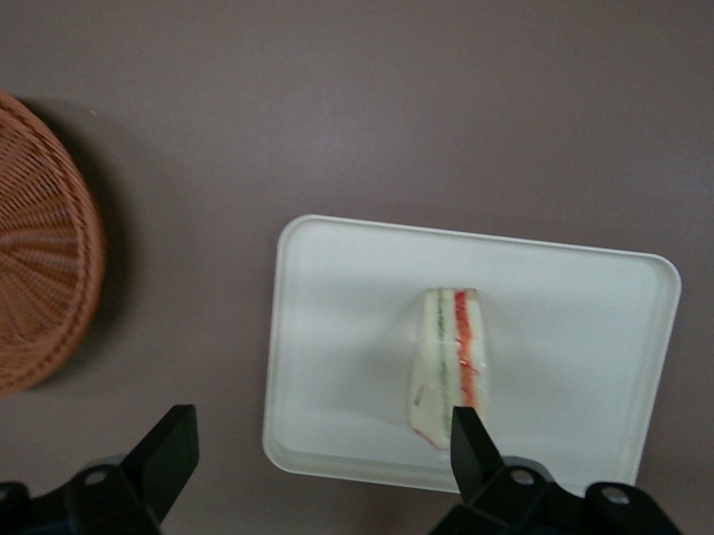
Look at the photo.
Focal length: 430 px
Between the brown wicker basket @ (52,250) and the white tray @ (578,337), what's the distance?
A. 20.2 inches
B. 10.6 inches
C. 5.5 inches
A.
